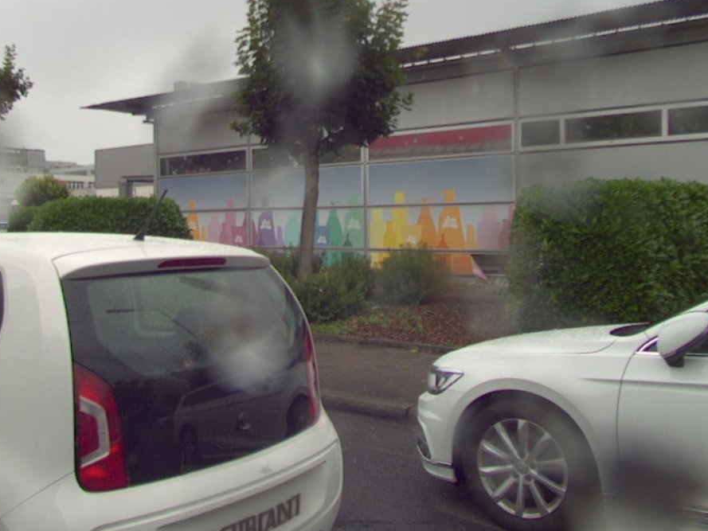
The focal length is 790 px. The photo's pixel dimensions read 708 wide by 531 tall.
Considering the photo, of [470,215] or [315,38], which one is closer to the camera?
[315,38]

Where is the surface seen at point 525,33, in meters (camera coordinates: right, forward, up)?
(3.35, 16.08, 4.47)

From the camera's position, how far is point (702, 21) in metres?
14.5

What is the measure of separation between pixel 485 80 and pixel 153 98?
9164 mm

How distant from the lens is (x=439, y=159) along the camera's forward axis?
1782 cm

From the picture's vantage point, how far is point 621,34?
1530 cm

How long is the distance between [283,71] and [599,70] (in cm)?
684

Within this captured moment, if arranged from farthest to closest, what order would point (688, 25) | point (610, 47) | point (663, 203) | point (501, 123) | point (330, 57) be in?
1. point (501, 123)
2. point (610, 47)
3. point (688, 25)
4. point (330, 57)
5. point (663, 203)

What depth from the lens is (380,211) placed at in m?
18.8

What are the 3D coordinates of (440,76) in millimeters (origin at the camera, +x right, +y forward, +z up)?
(1858, 17700, 4067)

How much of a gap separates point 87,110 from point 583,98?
14.2m

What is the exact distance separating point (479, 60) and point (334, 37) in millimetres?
6067

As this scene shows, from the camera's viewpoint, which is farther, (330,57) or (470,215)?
(470,215)

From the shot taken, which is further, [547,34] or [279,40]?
[547,34]

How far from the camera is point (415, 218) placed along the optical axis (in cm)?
1823

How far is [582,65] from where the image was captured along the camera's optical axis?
1593cm

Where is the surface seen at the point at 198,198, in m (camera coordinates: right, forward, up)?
(-4.45, 22.24, 1.83)

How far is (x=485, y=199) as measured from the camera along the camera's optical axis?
17.3m

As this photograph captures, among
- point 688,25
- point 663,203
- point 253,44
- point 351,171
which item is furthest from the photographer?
point 351,171

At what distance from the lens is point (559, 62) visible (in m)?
16.2

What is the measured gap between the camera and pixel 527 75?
16.6m

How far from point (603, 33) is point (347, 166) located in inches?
252

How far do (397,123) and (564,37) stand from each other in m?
4.52
